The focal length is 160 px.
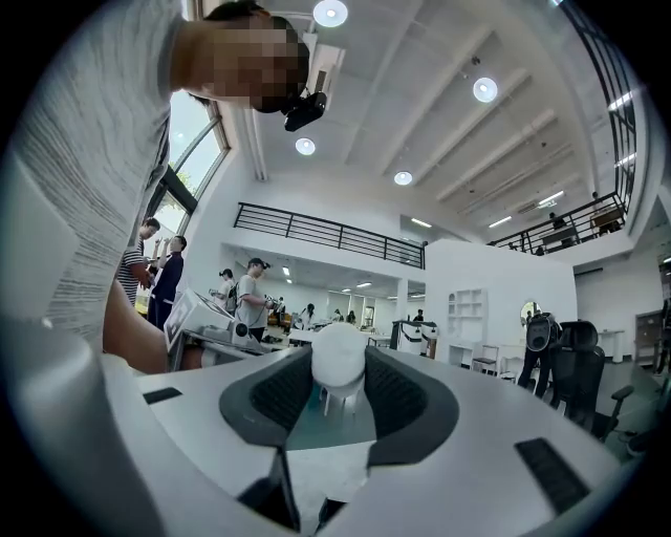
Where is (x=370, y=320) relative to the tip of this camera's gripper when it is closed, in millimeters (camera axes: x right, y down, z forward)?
(1100, 1727, 5207)

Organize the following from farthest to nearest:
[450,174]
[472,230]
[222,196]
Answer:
1. [472,230]
2. [450,174]
3. [222,196]

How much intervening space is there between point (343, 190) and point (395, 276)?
123.33 inches

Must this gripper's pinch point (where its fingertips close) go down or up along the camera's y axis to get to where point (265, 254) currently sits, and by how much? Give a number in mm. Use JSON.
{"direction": "up", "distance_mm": 482}

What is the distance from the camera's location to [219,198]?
2.939 metres

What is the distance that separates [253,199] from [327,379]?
16.757ft

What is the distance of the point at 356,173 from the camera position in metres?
4.963

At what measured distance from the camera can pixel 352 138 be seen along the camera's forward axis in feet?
12.056

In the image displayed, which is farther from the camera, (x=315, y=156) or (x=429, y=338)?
(x=315, y=156)

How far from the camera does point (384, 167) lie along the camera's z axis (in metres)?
4.508

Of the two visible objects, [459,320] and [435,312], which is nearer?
[459,320]

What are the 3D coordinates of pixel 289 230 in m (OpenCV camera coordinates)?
(-1.332, -1.058, 4.096)

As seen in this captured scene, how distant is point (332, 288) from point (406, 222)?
3.568m

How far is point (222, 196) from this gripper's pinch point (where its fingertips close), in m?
4.379

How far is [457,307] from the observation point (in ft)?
10.871

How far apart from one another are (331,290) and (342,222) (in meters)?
2.569

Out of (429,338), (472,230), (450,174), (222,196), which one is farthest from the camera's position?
(472,230)

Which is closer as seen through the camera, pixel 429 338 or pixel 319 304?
pixel 429 338

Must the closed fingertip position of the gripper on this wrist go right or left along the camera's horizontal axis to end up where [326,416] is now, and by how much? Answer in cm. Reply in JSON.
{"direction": "left", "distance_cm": 12.5}

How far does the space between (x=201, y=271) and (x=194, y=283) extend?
13.39 inches

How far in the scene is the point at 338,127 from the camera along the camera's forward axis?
3.413 metres

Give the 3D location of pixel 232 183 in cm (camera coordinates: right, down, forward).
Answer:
(-268.9, -217.3, 324.1)

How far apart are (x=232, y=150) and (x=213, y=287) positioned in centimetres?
350.3

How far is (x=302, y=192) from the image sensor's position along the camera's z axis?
4.421 metres

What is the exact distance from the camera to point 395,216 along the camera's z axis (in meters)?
4.969

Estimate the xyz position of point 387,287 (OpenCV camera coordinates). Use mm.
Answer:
(1670, 643, 5338)

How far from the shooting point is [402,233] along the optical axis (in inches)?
200.38
